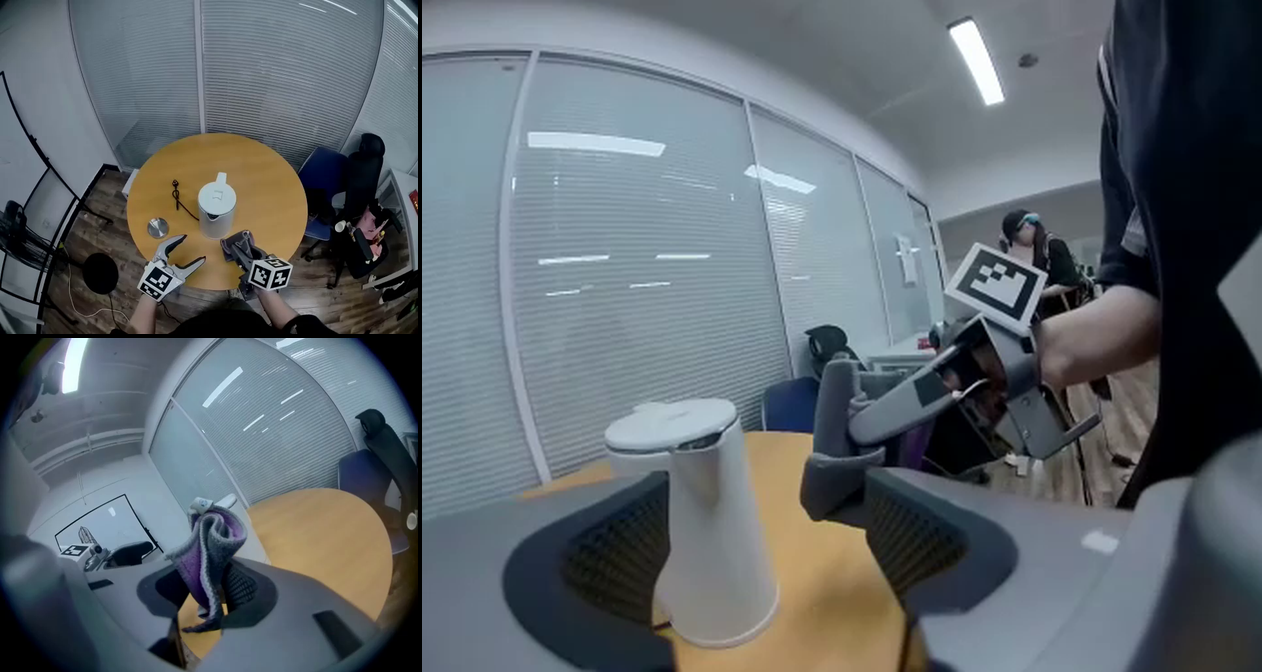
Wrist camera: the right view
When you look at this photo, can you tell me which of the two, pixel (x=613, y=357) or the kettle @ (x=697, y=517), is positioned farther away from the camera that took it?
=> Pixel (x=613, y=357).
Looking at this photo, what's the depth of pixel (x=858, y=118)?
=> 251 cm.
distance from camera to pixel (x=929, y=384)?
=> 19 cm.
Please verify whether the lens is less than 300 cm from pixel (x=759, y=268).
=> Yes.
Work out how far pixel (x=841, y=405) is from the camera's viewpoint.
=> 20 cm.
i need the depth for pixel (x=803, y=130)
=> 168 cm.
